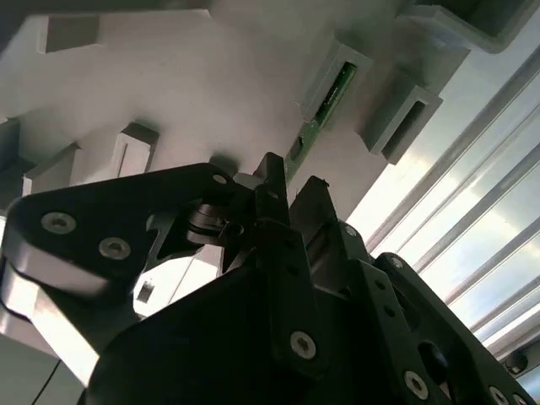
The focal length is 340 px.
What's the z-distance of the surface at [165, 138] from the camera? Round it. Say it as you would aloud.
seven inches
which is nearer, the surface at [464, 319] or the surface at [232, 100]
the surface at [232, 100]
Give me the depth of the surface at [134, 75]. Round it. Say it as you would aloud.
six inches
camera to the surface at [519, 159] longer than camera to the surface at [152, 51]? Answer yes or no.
yes
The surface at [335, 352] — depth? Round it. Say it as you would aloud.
three inches
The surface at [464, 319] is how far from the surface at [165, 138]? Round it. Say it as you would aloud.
ten inches
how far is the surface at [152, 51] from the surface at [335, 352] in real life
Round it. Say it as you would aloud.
six inches
